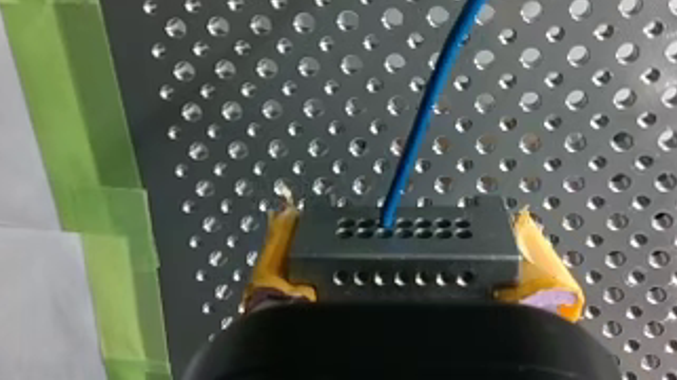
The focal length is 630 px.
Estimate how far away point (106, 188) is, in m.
0.33
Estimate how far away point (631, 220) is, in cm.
29.9
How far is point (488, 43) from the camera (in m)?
0.28
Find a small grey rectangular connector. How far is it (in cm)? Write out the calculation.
Pixel: (446, 258)
Edge pixels: (292, 249), (517, 249)
Span in pixels = 517 - 292 = 225 px
True span ~ 4.1 cm
Depth = focal length * true span / span in pixels = 630 * 4.1 / 225 = 11.5 cm
